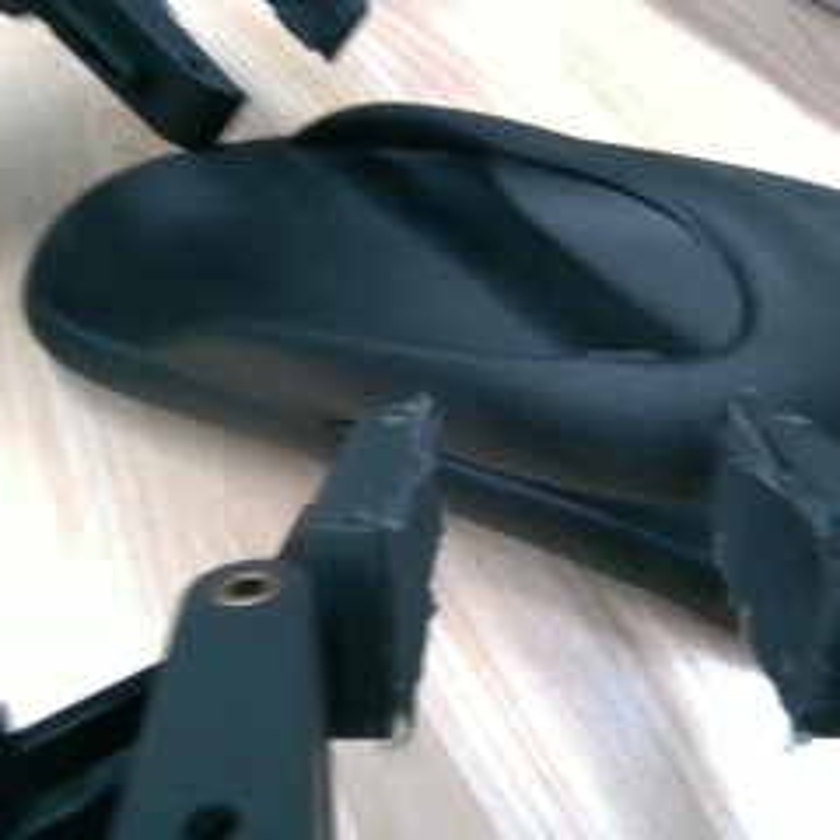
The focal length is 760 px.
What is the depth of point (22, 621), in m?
0.181
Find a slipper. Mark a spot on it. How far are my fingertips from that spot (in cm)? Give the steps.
Where the fingertips would meet: pixel (576, 477), depth ≈ 11.2 cm
Slipper: pixel (565, 281), depth ≈ 16.5 cm
Ahead = object depth - fingertip depth = 16.5 - 11.2 = 5.3 cm
Right of the fingertips ≈ 0.2 cm
Down from the fingertips ≈ -3.9 cm
Straight-line distance = √(ahead² + right² + down²) = √(5.3² + 0.2² + (-3.9)²) = 6.6 cm
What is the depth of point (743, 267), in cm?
13.5
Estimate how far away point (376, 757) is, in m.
0.151
